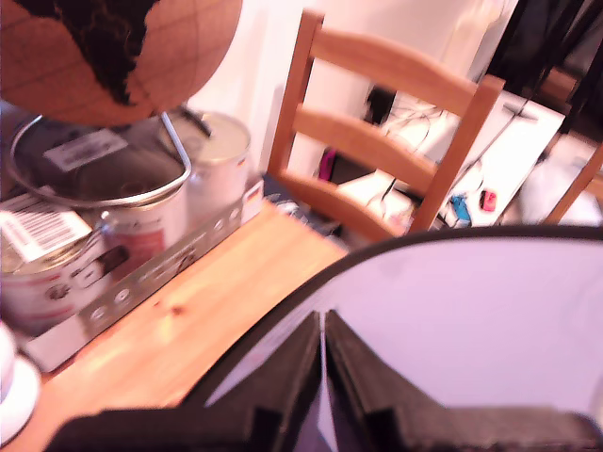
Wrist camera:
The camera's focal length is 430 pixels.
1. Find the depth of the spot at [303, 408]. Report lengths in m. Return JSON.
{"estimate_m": 0.09}
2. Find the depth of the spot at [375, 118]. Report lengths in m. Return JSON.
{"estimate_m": 1.55}
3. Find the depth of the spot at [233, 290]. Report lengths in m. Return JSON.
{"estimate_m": 0.51}
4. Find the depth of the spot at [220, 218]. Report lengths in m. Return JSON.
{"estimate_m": 0.54}
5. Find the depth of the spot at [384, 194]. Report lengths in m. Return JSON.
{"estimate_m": 1.43}
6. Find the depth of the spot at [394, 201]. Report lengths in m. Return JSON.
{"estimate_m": 1.41}
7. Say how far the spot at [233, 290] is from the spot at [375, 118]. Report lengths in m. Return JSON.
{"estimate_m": 1.18}
